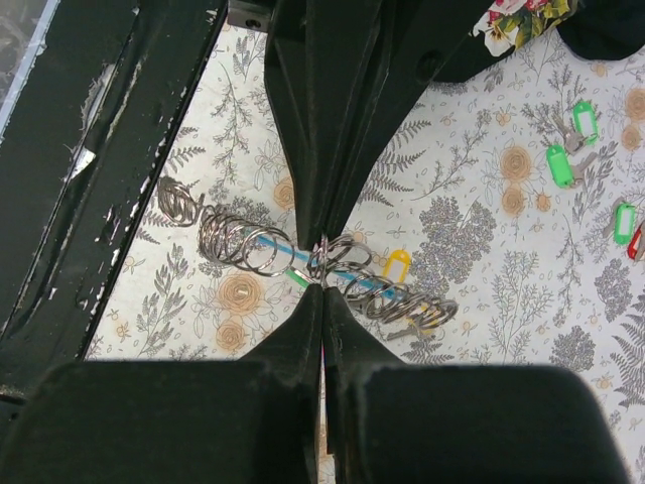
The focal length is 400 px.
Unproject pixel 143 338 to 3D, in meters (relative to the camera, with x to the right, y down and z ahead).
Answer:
(-0.168, 0.085, 0.362)

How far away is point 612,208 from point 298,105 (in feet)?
1.548

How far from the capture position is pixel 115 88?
0.348 metres

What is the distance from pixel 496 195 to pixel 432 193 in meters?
0.076

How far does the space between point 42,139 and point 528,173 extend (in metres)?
0.481

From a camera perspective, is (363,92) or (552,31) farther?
(552,31)

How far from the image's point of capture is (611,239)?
464mm

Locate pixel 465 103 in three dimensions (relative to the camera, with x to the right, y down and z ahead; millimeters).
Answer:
(148, -153, 419)

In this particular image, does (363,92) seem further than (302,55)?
No

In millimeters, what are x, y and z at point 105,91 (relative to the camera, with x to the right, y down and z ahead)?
(-195, -137, 346)

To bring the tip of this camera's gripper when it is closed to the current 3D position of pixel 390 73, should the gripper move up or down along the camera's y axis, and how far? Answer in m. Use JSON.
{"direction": "up", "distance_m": 0.070}

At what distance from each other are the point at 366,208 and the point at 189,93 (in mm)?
200

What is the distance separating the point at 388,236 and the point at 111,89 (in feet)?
0.958

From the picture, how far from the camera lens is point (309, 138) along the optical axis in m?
0.132

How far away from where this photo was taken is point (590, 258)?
0.459m

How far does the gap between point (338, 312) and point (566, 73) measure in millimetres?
477

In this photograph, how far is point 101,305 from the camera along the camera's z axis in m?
0.354

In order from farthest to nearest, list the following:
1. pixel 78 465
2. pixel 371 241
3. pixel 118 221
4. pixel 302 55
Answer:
pixel 371 241 > pixel 118 221 > pixel 302 55 > pixel 78 465

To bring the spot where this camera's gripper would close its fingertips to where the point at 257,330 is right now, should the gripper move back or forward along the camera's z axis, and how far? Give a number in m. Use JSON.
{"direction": "forward", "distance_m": 0.234}

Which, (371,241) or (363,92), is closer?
(363,92)

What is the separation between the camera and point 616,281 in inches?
18.42

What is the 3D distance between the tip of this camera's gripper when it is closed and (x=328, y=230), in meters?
0.025

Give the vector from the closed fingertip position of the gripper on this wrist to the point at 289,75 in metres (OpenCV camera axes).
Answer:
(-0.013, -0.082, -0.005)

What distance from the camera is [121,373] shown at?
3.4 centimetres

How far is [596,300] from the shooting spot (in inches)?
18.22

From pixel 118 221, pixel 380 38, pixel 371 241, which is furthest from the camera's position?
pixel 371 241

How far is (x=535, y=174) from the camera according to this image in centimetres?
43.9
